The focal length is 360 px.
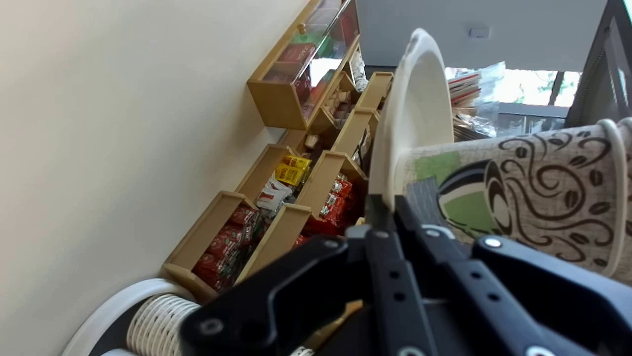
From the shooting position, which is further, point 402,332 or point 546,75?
point 546,75

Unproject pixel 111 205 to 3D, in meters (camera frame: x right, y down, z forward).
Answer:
(-0.259, 0.033, 0.453)

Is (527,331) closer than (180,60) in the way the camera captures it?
Yes

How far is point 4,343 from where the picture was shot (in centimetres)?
36.6

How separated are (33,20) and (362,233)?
406 millimetres

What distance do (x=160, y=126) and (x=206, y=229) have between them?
17.6cm

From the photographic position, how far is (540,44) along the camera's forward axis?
239.9 cm

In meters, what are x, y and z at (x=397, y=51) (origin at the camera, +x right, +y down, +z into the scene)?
(0.599, -0.983, 2.779)

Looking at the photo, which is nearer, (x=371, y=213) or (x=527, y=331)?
(x=527, y=331)

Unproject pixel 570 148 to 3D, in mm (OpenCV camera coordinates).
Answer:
(121, -15, 174)

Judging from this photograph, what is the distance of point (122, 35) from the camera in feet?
1.42

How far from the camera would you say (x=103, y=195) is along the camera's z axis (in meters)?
0.44

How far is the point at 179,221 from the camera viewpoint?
562mm

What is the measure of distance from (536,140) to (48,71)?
0.44 meters

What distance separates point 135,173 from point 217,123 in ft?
0.57

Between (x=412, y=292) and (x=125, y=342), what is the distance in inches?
19.77

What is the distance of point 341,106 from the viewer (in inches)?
37.98

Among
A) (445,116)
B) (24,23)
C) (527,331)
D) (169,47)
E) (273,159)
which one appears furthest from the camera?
(273,159)

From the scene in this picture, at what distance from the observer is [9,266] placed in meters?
0.36

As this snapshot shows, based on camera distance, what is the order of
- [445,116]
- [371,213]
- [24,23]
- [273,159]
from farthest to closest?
[273,159] > [24,23] > [445,116] > [371,213]

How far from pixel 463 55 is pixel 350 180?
7.672ft

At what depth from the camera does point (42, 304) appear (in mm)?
394

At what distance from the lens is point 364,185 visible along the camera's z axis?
2.376 ft
